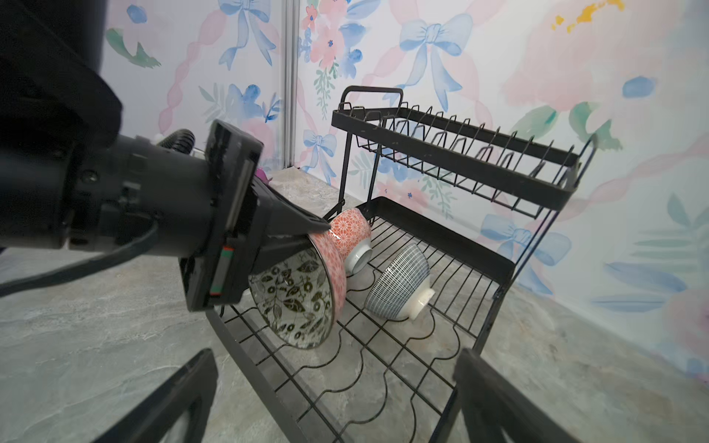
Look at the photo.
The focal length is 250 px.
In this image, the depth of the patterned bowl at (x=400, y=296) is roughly 31.5cm.
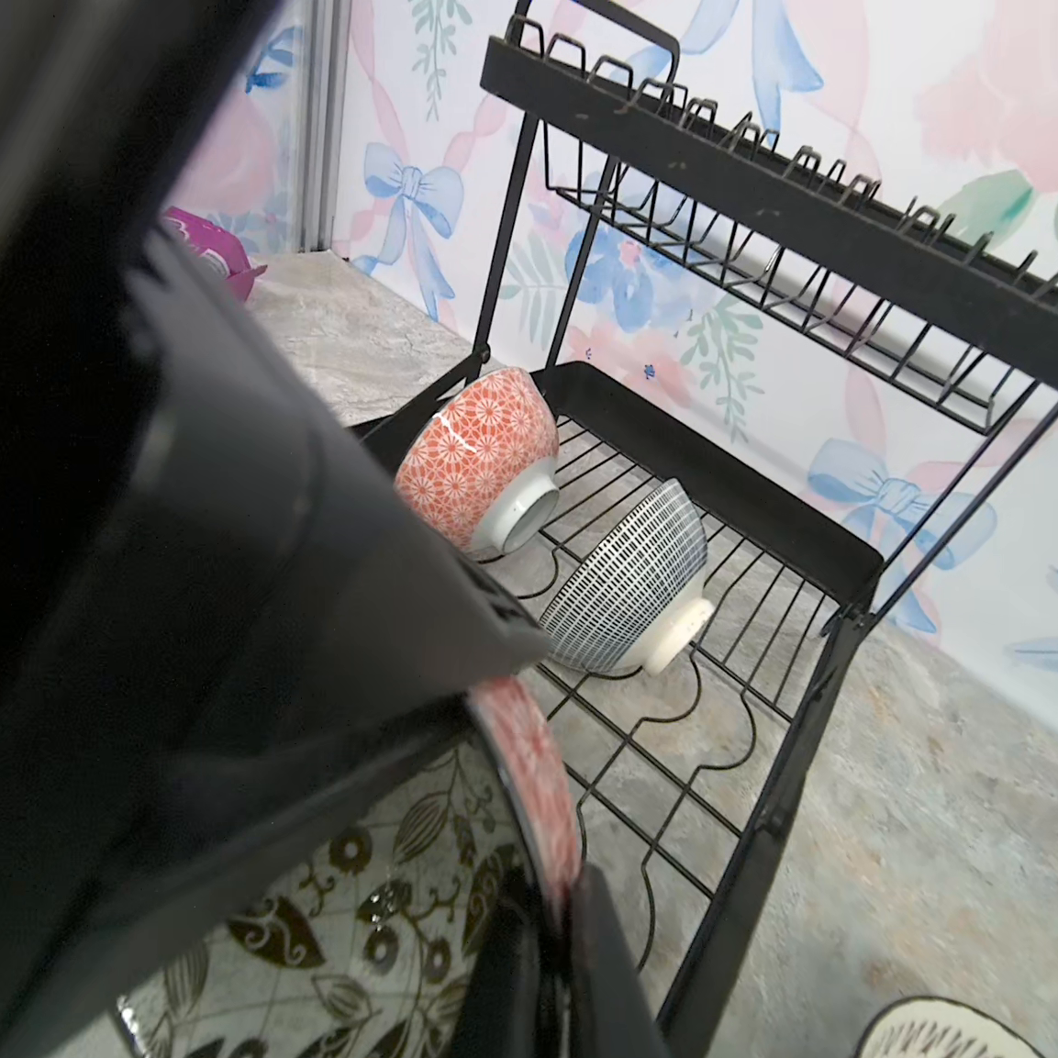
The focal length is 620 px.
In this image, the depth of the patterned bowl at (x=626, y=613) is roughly 29.6cm.
